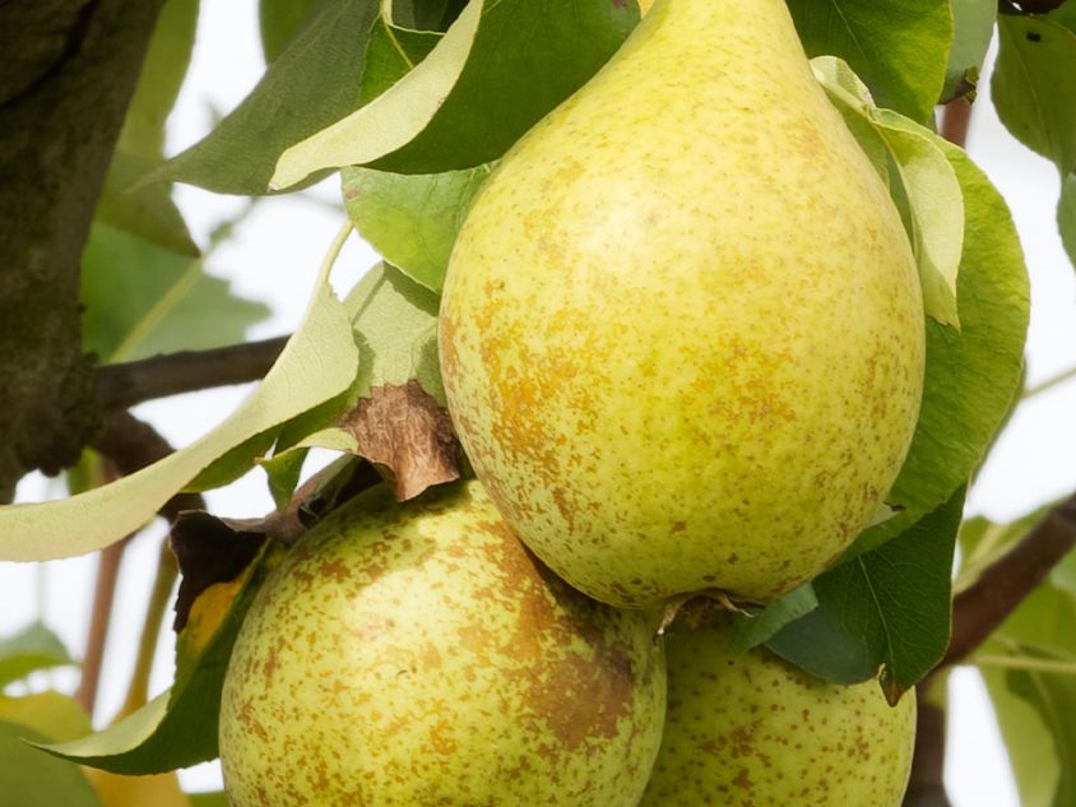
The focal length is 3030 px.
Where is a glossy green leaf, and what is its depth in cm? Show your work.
Position in the image: (968, 355)
Edges: (918, 519), (998, 195)
Span in the image = √((998 - 918)² + (519 - 195)²) = 334 px
Actual span ≈ 5.1 cm
Depth = focal length · actual span / span in the image = 3030 · 5.1 / 334 = 46.3 cm
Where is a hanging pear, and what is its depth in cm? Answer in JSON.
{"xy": [689, 305], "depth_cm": 40.1}
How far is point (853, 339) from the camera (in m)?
0.406
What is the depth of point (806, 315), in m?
0.403
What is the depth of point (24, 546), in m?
0.444
